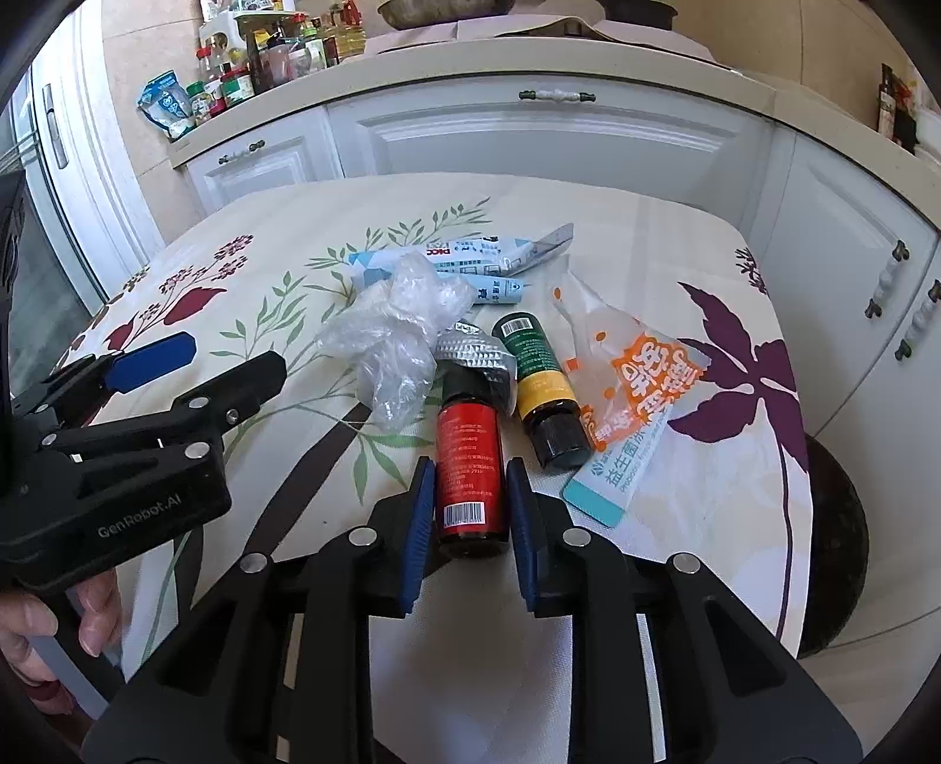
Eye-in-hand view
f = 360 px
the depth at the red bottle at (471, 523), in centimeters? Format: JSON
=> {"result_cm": 9.9}
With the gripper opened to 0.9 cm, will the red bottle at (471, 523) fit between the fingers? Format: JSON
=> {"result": false}
